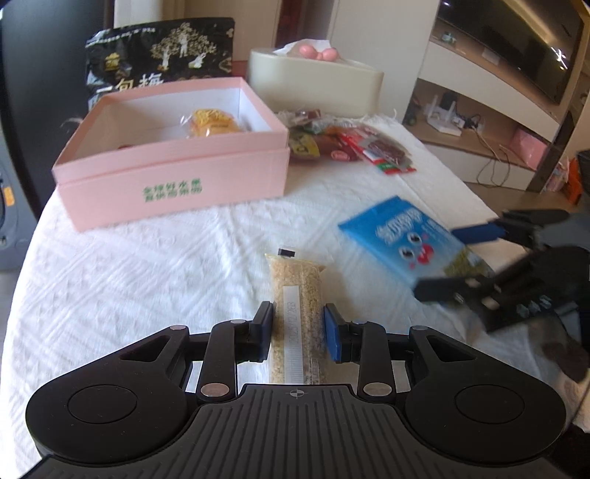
> how much farther is the yellow snack at 214,123 compared to the open pink box at 170,192
Give it in inches.
2.8
> ok so the point at 374,39 and the point at 460,102, which one is further away from the camera in this shot
point at 460,102
> how far is the yellow snack at 214,123 from the open pink box at 170,192 in real life
Give it in inches.
4.6
> Please determine how far apart the point at 159,158 and the point at 256,157 are. Give it in inches.
3.0
> depth of the point at 159,158
Give it in inches.
7.1
> Give me the range from the camera to the point at 256,157. Give it in inches.
8.4
> How long would a straight line from the point at 460,102 to the point at 488,302 be in inches?
74.6
> How far away from the viewer does the point at 488,302 sit in inches?
5.4
